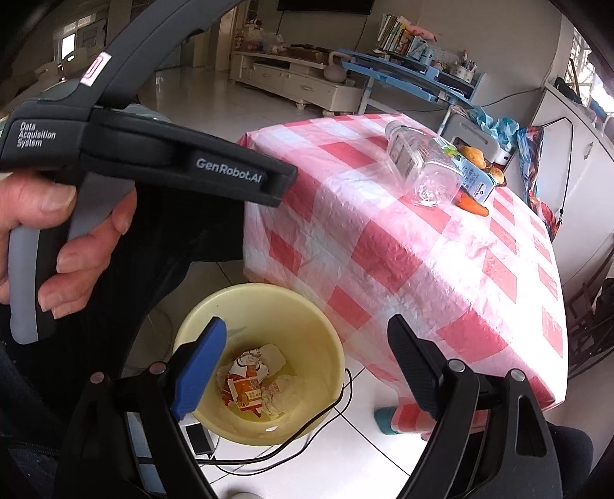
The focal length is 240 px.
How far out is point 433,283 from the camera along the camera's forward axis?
173mm

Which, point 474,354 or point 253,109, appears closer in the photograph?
point 474,354

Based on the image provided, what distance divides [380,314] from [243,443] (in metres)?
0.210

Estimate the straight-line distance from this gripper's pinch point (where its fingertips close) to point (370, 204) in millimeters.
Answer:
125

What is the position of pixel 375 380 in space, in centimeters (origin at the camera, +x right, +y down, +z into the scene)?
(16.6, 29.9, 50.3)

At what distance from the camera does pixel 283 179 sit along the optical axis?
0.097 metres

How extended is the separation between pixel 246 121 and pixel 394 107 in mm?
1036

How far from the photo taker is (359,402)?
46.2cm

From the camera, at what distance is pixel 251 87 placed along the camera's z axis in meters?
1.962

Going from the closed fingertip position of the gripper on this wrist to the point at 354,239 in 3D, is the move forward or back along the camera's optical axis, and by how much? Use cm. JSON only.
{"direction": "forward", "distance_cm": 8.5}

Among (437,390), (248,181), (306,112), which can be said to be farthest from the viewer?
(306,112)

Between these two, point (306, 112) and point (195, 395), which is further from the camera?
point (306, 112)

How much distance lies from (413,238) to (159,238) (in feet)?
0.739

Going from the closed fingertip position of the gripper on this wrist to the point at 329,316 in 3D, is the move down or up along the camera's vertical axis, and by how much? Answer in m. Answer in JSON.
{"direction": "down", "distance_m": 0.046}

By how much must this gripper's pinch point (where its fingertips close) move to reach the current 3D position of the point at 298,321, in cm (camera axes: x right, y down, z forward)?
(-1.5, 6.4, 23.2)

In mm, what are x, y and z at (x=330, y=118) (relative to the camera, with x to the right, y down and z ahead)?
(37, -227, 339)

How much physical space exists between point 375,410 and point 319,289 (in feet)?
1.246

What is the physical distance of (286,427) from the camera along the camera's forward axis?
28.3 centimetres

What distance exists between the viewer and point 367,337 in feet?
0.923

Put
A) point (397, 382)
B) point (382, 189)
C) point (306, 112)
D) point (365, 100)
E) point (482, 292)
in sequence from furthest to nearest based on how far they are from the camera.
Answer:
point (306, 112) → point (365, 100) → point (397, 382) → point (382, 189) → point (482, 292)

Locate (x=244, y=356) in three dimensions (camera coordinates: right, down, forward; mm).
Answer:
(-129, 201, 440)

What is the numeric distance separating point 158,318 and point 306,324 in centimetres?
41.1

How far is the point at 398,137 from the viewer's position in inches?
9.37

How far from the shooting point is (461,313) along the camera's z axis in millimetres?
163

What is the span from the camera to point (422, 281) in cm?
18.0

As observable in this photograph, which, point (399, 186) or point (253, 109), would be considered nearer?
point (399, 186)

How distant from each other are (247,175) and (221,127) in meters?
1.514
